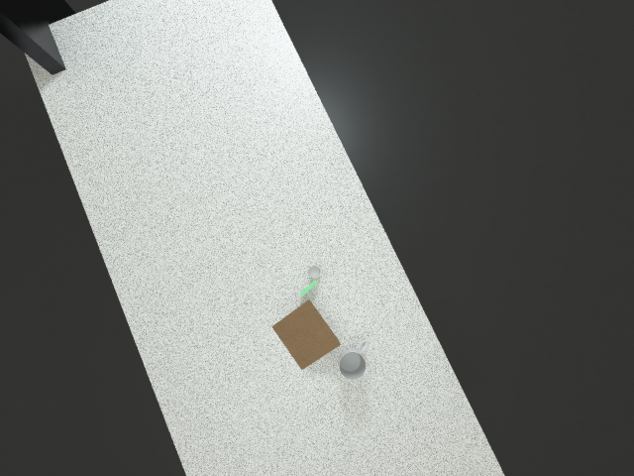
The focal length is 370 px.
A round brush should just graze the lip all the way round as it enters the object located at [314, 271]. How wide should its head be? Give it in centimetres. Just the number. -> 4
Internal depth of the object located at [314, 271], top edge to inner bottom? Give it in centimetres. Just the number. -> 1
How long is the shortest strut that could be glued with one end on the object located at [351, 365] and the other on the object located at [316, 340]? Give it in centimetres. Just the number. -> 2
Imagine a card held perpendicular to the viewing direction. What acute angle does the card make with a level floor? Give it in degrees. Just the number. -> 8
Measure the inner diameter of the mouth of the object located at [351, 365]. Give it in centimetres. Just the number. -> 7
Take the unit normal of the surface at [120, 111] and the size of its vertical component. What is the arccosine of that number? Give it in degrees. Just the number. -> 0
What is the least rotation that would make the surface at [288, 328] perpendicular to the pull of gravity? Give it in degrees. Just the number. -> 23
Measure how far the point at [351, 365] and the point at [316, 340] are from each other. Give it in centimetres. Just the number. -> 13
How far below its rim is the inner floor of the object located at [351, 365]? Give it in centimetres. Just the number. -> 7
